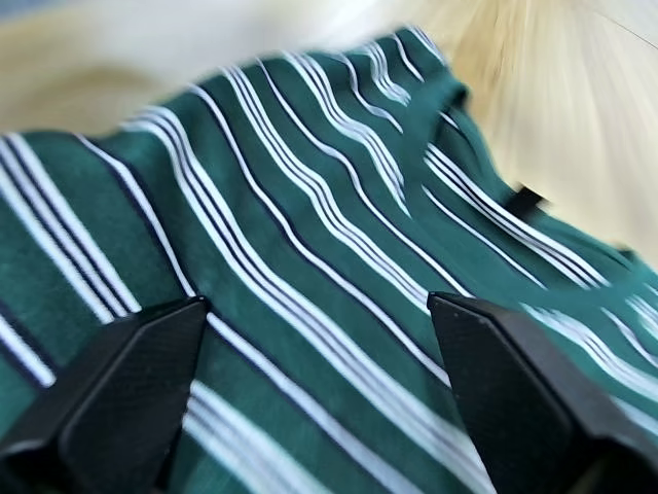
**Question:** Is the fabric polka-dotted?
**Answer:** No, the fabric has stripes rather than polka dots.

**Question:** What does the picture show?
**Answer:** A green garment with white and dark stripes lies on a light wood-look surface, with two black gripper fingers in front of it.

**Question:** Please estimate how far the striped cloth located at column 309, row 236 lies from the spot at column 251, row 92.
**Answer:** 7.1 cm

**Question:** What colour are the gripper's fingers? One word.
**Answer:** Black

